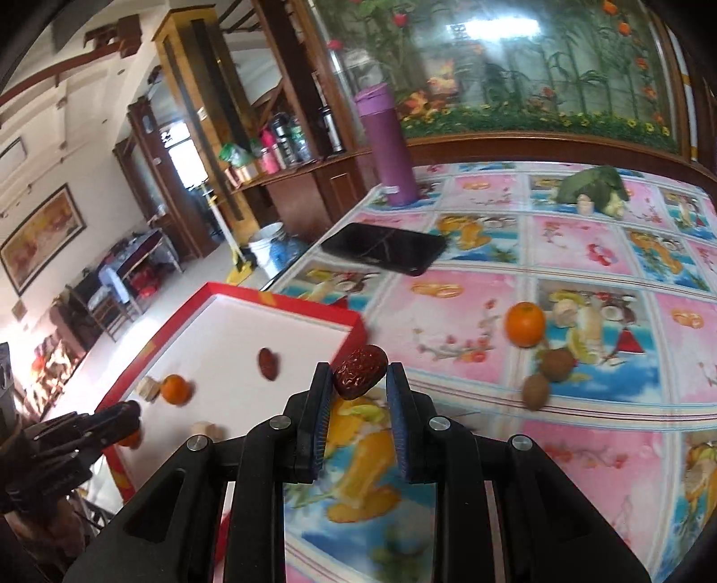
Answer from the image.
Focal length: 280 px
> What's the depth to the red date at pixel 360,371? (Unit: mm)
Approximately 118 millimeters.
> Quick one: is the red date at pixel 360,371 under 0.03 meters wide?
Yes.
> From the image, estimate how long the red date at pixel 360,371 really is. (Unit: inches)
Approximately 1.1 inches.
